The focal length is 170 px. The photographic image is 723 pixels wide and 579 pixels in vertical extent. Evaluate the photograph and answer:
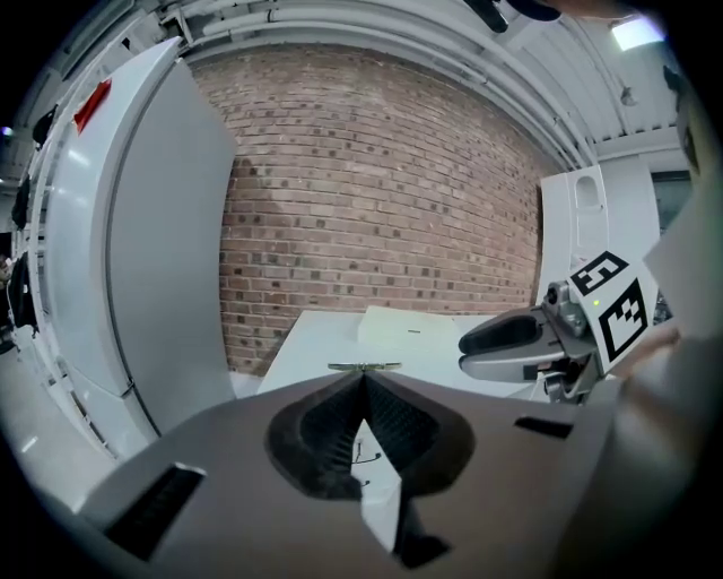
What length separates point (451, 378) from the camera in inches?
14.20

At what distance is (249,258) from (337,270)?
41.1 centimetres

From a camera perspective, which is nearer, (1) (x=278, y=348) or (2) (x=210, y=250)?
(2) (x=210, y=250)

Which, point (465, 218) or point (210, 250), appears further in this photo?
point (465, 218)

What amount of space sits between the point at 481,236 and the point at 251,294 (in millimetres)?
1310

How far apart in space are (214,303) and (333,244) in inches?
22.93

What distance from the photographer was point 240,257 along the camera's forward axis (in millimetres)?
676

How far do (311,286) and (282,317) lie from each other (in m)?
0.20

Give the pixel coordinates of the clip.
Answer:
(365,366)

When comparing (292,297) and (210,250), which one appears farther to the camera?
(292,297)

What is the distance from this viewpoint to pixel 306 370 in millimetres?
342

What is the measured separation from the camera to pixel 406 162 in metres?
0.74

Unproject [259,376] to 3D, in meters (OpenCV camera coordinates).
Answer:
(-0.555, 0.462, 0.784)

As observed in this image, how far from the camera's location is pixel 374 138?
2.263 feet

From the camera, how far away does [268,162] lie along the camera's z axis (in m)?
0.62

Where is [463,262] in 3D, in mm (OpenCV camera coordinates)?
(588, -160, 900)

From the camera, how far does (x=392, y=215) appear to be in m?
0.78

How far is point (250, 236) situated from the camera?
2.201 ft
